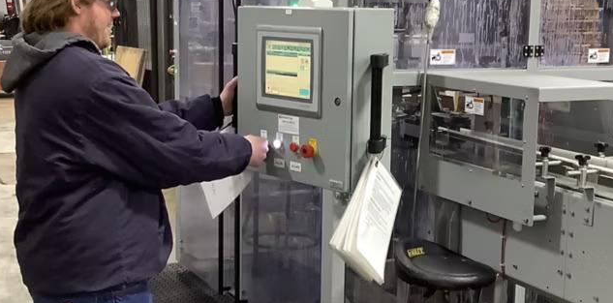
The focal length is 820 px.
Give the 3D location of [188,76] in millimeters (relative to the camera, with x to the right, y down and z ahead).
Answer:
(-588, -371, 4096)

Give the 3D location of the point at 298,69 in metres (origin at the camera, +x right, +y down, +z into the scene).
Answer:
(-0.02, -0.24, 2.42)

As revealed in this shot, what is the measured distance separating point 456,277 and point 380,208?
0.51 metres

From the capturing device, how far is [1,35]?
12.0m

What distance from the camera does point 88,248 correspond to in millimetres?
1928

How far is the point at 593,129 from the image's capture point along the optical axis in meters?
3.08

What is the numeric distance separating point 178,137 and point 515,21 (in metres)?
1.78

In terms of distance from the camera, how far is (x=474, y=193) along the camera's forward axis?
9.00 ft

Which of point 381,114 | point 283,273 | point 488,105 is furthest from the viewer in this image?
point 283,273

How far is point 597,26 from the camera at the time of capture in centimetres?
350

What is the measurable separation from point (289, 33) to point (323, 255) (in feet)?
3.03

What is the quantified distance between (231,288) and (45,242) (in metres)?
2.06

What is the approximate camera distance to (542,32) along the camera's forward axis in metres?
3.34

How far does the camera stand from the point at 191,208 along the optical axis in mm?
4259

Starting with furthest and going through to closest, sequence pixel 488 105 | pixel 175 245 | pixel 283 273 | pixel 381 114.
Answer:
pixel 175 245 > pixel 283 273 > pixel 488 105 > pixel 381 114

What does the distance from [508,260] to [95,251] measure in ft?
4.79

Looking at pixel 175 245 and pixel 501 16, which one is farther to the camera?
pixel 175 245

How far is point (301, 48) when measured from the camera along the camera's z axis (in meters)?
2.41

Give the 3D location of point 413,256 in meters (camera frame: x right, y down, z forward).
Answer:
(0.36, 0.35, 2.77)

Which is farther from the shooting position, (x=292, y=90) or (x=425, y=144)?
(x=425, y=144)

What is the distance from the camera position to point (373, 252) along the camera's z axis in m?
2.11

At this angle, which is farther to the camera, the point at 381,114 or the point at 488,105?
the point at 488,105

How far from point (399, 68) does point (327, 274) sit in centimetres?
81
